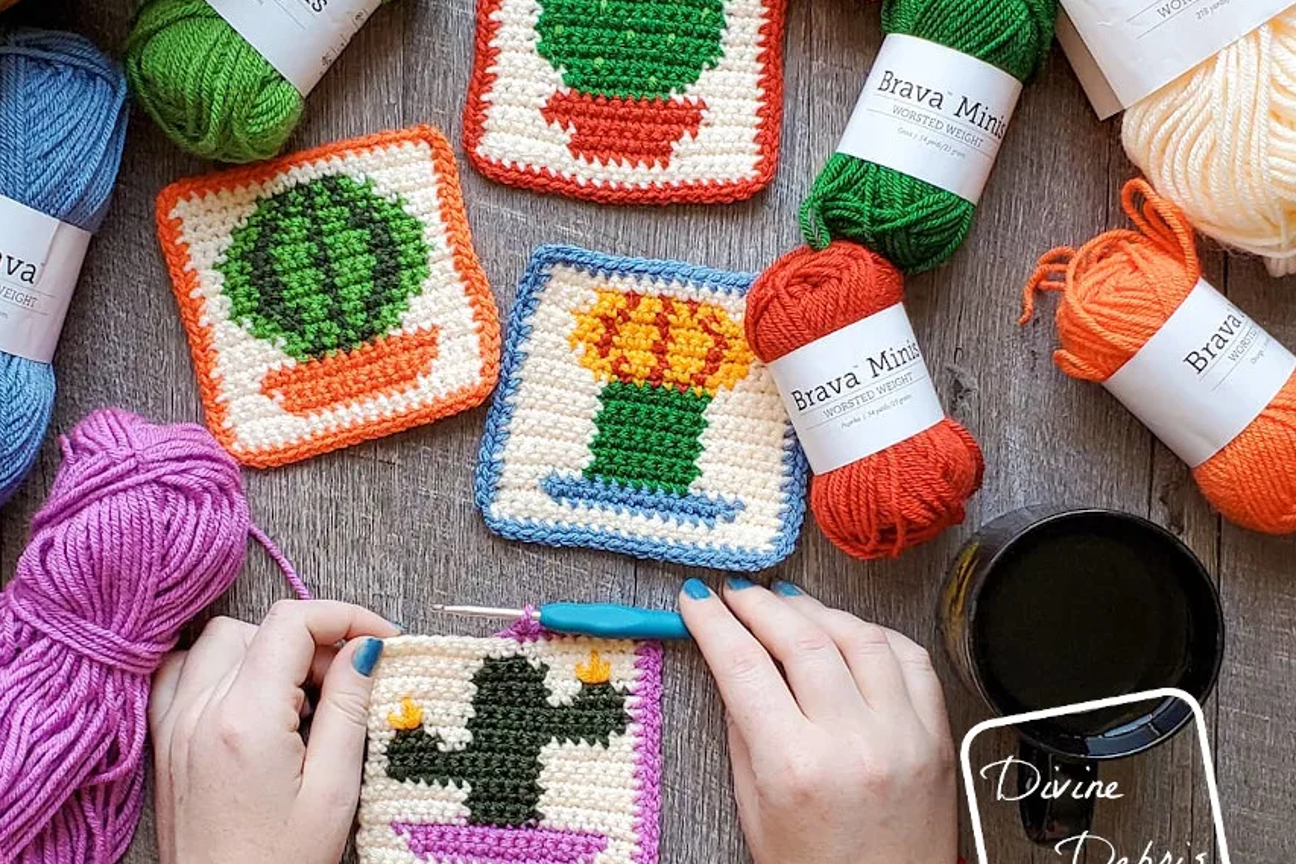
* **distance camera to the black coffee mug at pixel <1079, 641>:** 655 mm
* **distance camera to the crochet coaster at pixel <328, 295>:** 728 mm
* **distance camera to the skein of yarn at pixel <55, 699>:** 680 mm
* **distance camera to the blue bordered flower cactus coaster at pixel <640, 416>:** 727 mm
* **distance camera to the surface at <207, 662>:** 710 mm
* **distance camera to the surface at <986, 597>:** 659 mm
